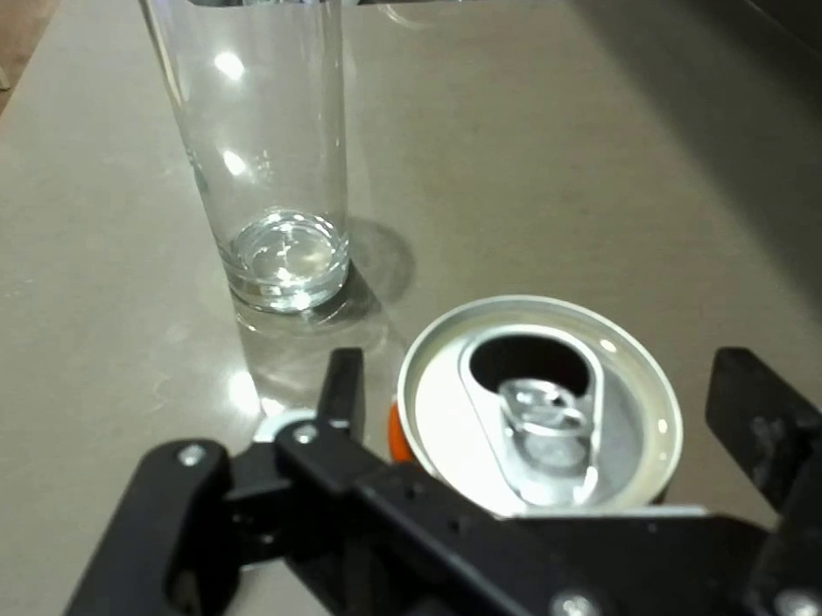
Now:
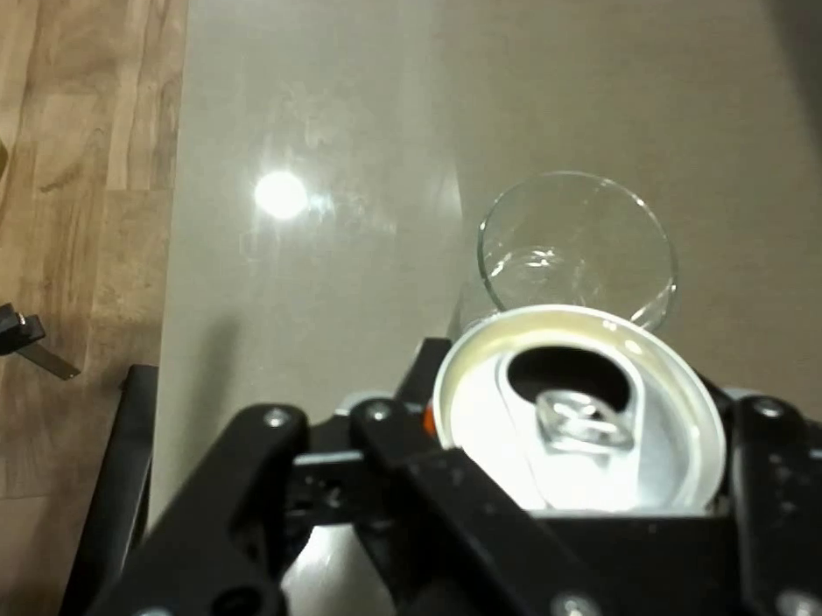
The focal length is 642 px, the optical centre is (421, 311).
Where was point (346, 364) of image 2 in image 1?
[129, 270]
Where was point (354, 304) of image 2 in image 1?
[149, 224]
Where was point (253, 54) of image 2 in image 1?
[89, 71]
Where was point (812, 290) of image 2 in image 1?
[646, 179]
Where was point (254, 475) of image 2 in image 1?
on the gripper
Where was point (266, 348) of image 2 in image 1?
[42, 263]
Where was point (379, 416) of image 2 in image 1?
on the gripper
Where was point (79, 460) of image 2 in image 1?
out of view
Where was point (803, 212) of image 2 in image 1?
[627, 129]
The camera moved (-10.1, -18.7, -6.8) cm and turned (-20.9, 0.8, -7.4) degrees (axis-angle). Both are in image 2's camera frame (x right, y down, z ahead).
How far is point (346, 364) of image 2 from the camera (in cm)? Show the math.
Same point in image 1: (129, 270)
Lens distortion: small
Without the rotation = (129, 270) rotated by (20.9, -0.8, 7.4) degrees = (110, -28)
Disparity in y = -28 - 364 = -392 px
Pixels from centre = -28 - 311 = -339 px
Depth = (focal length × move down - pixels from centre × move ahead) / disparity = (642 × (-18.7) - (-339) × (-6.8)) / (-392) = (-12005.4 - 2305.2) / (-392) = -14310.6 / (-392) = 36.5 cm
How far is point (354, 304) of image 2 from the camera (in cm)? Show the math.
Same point in image 1: (149, 224)
Lens distortion: small
Without the rotation = (149, 224) rotated by (20.9, -0.8, 7.4) degrees = (131, -83)
Disparity in y = -83 - 304 = -387 px
Pixels from centre = -83 - 311 = -394 px
Depth = (focal length × move down - pixels from centre × move ahead) / disparity = (642 × (-18.7) - (-394) × (-6.8)) / (-387) = (-12005.4 - 2679.2) / (-387) = -14684.6 / (-387) = 37.9 cm
